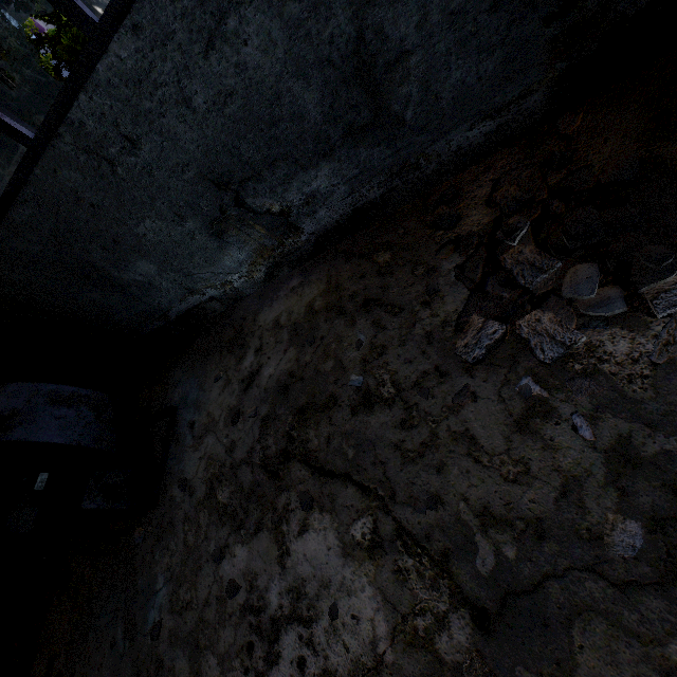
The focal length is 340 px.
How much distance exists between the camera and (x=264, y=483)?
3.40 metres

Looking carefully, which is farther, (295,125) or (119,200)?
(119,200)

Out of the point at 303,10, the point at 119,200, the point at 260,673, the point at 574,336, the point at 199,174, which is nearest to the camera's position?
the point at 574,336

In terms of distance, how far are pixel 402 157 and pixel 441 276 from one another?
1245mm

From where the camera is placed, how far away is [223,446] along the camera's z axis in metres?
4.02

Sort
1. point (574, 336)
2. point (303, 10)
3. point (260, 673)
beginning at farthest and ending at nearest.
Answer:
point (260, 673), point (303, 10), point (574, 336)

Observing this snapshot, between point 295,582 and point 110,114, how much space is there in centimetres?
420

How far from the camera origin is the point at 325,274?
4.14 metres

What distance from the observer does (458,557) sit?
7.07ft

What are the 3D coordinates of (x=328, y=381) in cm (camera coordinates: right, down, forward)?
(-10, 43, 342)

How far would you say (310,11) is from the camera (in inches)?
92.1

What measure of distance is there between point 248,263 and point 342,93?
7.63 feet

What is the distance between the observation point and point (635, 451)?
1853 millimetres

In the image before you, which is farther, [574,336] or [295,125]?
[295,125]

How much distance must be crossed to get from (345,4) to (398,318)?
233 centimetres

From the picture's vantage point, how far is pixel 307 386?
3.57 m

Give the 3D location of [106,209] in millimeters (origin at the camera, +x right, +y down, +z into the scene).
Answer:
(-2527, -1399, 3684)

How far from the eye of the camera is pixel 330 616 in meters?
2.48

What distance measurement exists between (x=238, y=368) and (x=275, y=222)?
1.92 m

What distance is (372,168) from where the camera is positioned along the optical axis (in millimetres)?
3363

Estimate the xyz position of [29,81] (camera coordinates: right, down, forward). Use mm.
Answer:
(-18553, -15381, 20297)

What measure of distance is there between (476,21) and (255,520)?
14.7 feet

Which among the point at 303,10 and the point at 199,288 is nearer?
the point at 303,10
